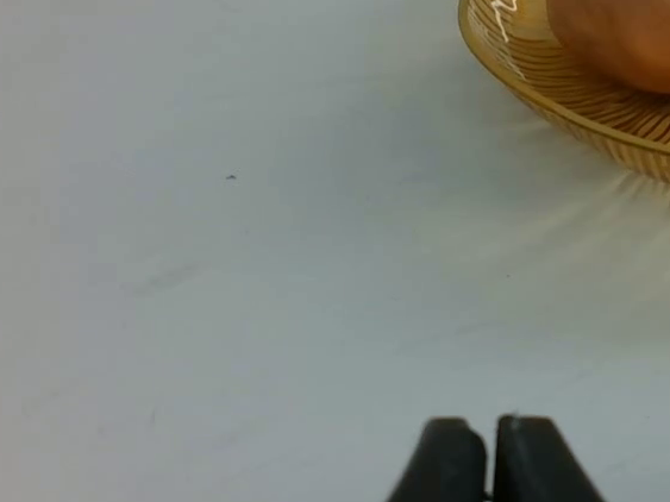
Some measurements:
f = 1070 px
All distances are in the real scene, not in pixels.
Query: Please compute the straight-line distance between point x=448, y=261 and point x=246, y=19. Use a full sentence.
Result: Measured in 3D, the distance from point x=448, y=261 to point x=246, y=19 is 18.1 cm.
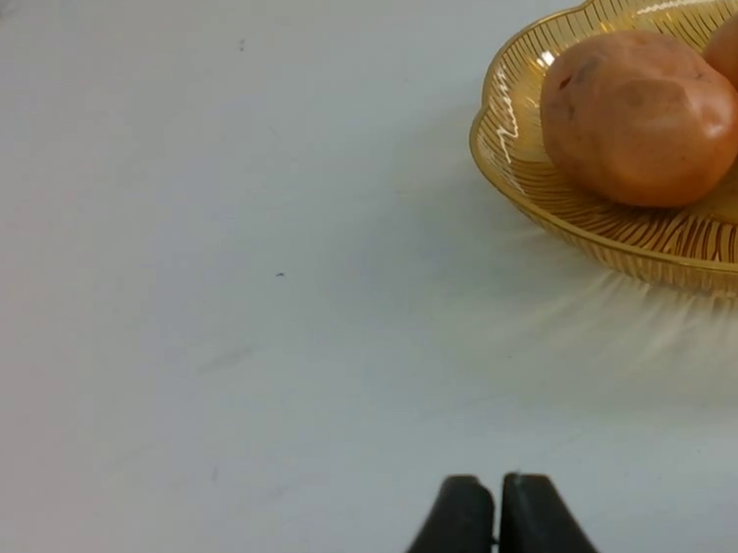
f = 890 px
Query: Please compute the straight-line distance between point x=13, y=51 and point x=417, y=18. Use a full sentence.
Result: Measured in 3D, the distance from point x=13, y=51 to point x=417, y=18 is 28.3 cm.
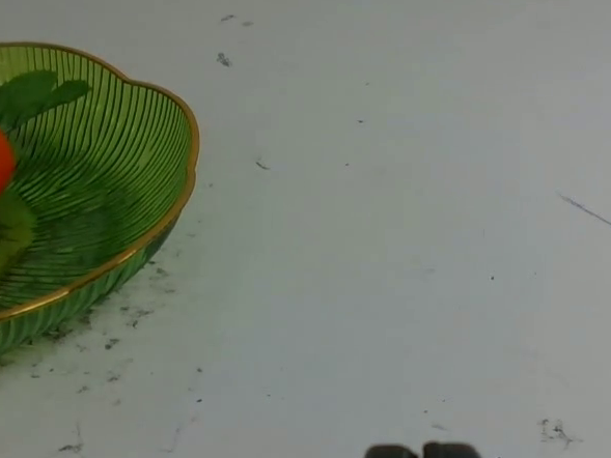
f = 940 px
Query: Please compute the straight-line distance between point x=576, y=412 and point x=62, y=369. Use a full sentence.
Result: Measured in 3D, the distance from point x=576, y=412 to point x=62, y=369 is 18.6 cm.
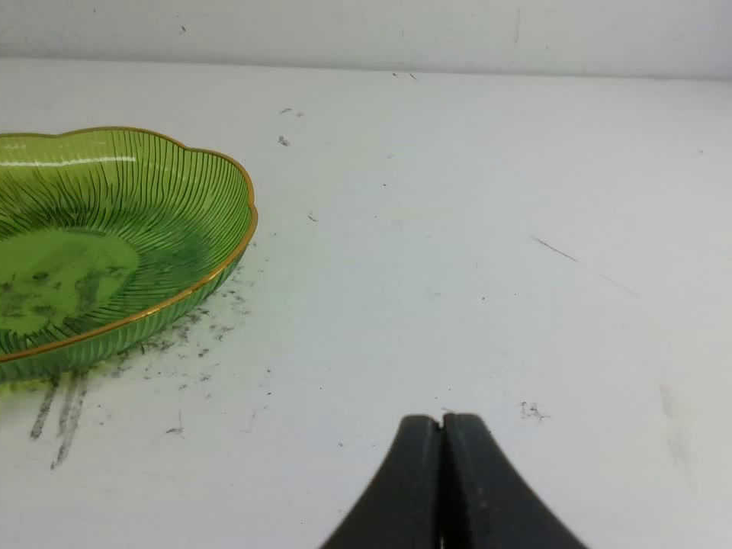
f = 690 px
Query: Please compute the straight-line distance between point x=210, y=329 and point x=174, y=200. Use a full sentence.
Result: Measured in 3D, the distance from point x=210, y=329 to point x=174, y=200 is 12.0 cm.
